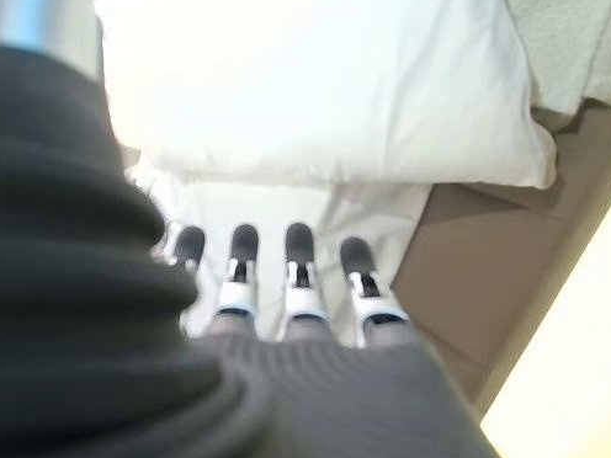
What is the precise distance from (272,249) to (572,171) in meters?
0.359

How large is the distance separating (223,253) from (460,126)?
0.420 meters

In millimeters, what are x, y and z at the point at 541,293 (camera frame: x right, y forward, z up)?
(250, 481, -68)

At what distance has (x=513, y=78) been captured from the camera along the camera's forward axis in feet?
1.339

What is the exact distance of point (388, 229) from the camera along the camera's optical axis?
0.552 m

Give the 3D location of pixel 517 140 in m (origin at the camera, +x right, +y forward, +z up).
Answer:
(0.200, 0.410, 0.087)

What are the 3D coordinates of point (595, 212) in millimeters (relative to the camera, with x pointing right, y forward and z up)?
(306, 479, 21)

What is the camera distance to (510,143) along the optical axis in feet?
1.345

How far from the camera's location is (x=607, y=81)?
0.444 metres

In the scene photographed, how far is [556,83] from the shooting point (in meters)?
0.444

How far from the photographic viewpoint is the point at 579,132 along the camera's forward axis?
0.470 m

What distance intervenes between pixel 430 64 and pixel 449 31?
35mm

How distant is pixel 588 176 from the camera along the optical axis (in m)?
0.473

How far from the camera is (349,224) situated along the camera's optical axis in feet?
1.756

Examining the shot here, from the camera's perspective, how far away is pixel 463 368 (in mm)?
509
